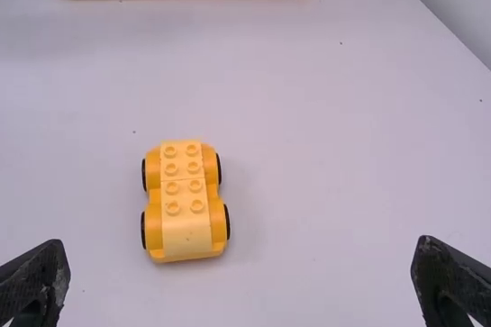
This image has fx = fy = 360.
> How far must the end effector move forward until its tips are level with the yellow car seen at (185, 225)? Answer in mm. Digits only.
109
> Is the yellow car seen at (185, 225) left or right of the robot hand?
left
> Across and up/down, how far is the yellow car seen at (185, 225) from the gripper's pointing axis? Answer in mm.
left: 36 / down: 85
